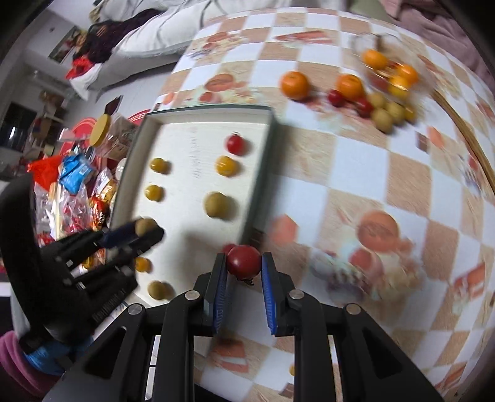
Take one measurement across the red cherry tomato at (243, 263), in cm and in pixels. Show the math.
True size: about 2.2 cm
Opposite edges: (243, 245), (243, 280)
Apparent size = 280 - 245 = 35 px
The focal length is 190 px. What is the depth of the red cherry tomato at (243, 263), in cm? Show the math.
Distance = focal length * true size / apparent size = 190 * 2.2 / 35 = 11.9 cm
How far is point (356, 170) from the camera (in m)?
0.17
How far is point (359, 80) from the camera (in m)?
0.15
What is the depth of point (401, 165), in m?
0.15
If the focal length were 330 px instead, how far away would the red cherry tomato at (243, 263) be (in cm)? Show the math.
Distance = focal length * true size / apparent size = 330 * 2.2 / 35 = 20.7 cm
